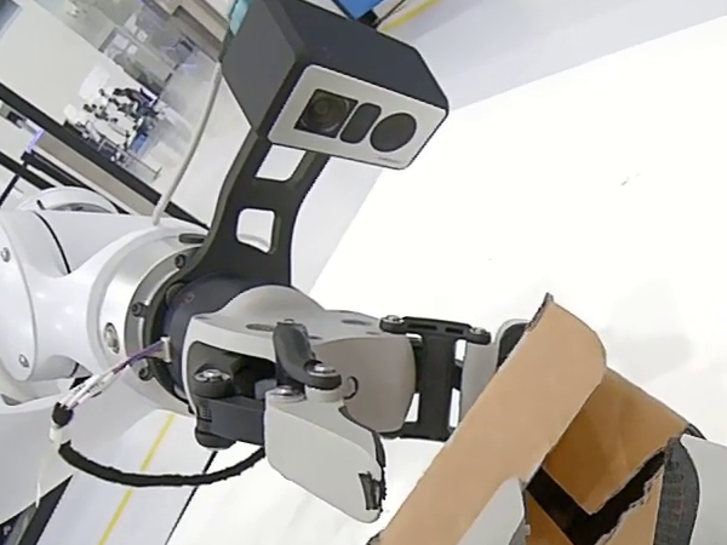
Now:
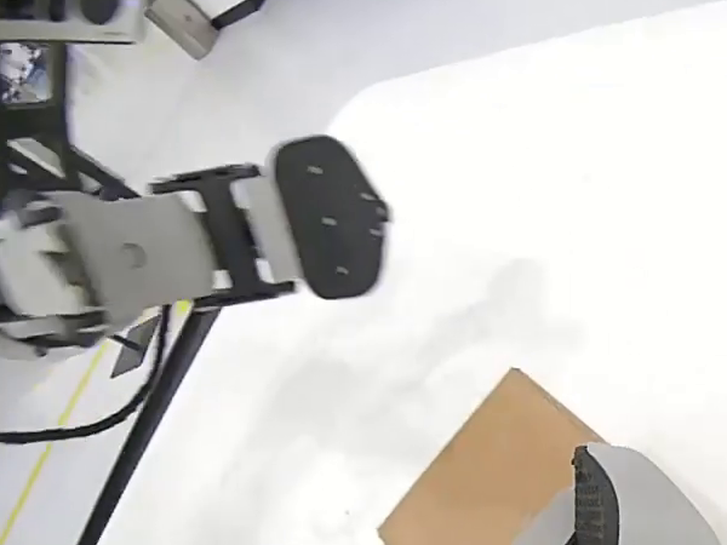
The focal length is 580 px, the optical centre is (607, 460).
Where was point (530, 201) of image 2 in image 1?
[573, 208]
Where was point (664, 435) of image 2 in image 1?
[700, 419]
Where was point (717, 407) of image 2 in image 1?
out of view
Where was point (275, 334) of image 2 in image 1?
hidden
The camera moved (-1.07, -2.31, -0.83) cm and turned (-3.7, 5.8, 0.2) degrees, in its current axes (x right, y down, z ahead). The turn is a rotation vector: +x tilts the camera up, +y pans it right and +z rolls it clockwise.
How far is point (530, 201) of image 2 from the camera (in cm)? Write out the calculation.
Same point in image 1: (573, 208)
Lens distortion: small
With the camera's turn undone = (573, 208) rotated by (3.7, -5.8, -0.2) degrees = (511, 159)
Parallax in y = 159 − 201 = -42 px
Pixels from centre = 159 − 460 = -301 px
Depth = (focal length × move down − pixels from centre × move ahead) / parallax = (580 × (-2.31) − (-301) × (-0.83)) / (-42) = (-1339.8 − 249.83) / (-42) = -1589.63 / (-42) = 37.8 cm
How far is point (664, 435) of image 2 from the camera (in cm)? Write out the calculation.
Same point in image 1: (700, 419)
Lens distortion: small
With the camera's turn undone = (700, 419) rotated by (3.7, -5.8, -0.2) degrees = (641, 382)
Parallax in y = 382 − 435 = -53 px
Pixels from centre = 382 − 460 = -78 px
Depth = (focal length × move down − pixels from centre × move ahead) / parallax = (580 × (-2.31) − (-78) × (-0.83)) / (-53) = (-1339.8 − 64.74) / (-53) = -1404.54 / (-53) = 26.5 cm
